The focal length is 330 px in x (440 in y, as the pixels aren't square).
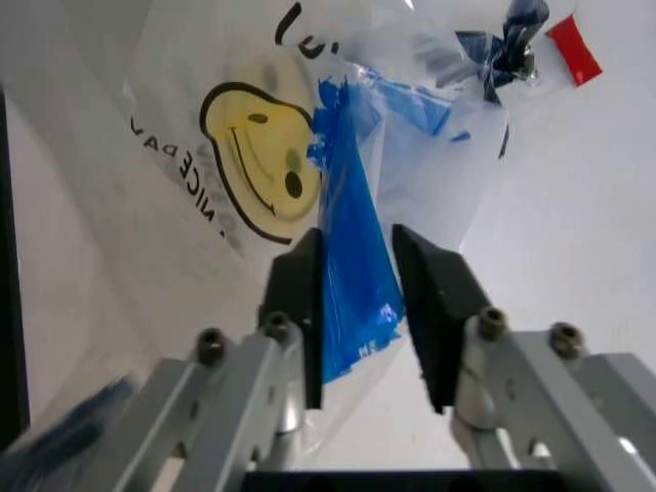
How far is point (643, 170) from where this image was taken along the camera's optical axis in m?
0.28

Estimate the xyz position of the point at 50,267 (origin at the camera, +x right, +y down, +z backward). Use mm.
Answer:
(-337, 17, -404)

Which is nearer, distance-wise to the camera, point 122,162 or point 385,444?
point 385,444

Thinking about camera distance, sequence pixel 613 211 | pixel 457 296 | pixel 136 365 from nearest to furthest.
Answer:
pixel 457 296 < pixel 613 211 < pixel 136 365

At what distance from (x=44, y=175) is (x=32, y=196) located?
0.03 metres

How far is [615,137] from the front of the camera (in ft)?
0.93

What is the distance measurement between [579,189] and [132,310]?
44.9 cm

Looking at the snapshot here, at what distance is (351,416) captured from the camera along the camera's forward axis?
305mm

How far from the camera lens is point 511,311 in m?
0.29

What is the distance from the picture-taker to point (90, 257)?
0.39 meters

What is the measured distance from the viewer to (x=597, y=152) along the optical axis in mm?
285

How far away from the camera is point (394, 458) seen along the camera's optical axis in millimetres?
293

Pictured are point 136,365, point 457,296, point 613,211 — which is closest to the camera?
point 457,296

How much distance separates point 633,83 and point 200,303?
0.43 meters

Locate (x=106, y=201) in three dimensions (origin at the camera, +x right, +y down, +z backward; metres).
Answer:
(-0.260, -0.042, -0.393)

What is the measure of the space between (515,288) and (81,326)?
18.12 inches

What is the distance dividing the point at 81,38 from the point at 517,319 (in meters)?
0.58

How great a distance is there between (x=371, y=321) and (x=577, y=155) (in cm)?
29.0

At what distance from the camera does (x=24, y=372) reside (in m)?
0.39

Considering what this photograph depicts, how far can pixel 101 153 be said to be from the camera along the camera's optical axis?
40.5cm

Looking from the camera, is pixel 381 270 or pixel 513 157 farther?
pixel 513 157

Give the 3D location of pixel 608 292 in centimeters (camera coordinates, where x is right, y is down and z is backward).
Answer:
(23.4, 2.7, -27.0)

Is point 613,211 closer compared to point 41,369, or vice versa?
point 613,211
